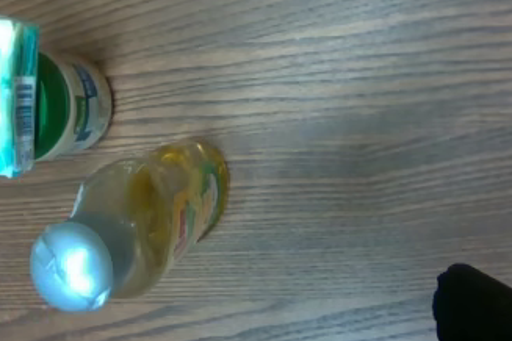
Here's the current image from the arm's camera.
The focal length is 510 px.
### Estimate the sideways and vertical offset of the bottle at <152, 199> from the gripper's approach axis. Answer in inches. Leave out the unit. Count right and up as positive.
-0.7, -2.0

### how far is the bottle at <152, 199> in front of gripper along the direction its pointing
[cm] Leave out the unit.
10.1

